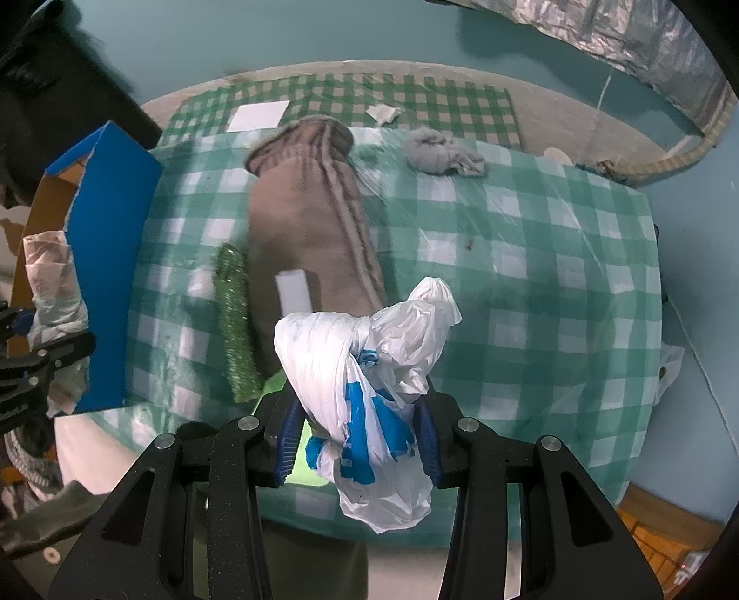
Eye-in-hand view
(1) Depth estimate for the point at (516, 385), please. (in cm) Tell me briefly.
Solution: The depth is 20.6 cm.
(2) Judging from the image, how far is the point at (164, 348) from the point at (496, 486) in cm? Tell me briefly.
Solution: Straight line: 29.5 cm.
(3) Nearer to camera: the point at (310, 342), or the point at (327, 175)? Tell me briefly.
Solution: The closer one is the point at (310, 342).
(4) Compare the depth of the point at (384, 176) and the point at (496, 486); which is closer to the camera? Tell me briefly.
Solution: It's the point at (496, 486).
